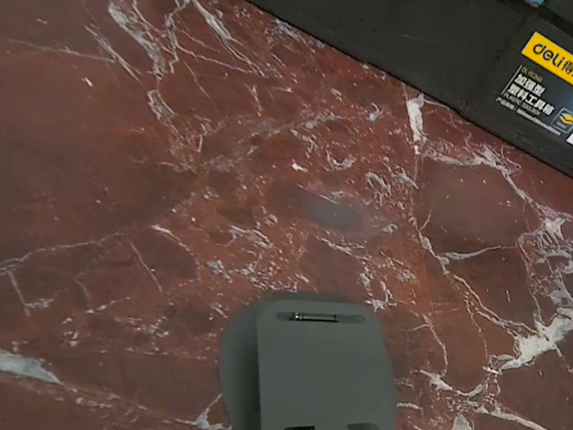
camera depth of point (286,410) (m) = 0.238
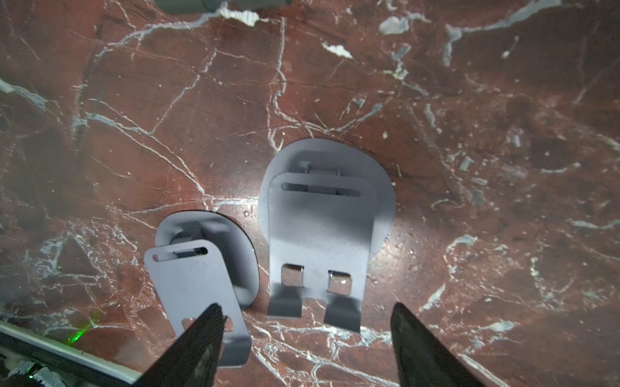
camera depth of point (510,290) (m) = 0.131
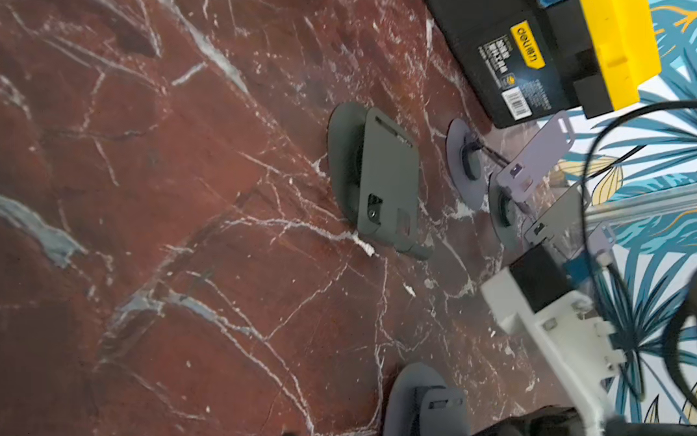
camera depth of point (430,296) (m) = 0.321
